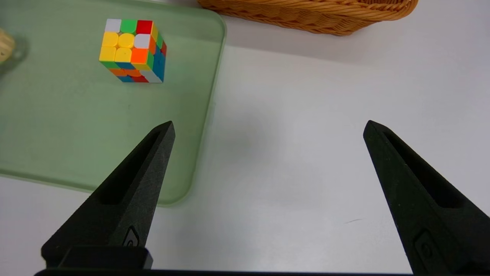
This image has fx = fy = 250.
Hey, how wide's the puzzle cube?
7.7 centimeters
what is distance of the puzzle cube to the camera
28.2 centimeters
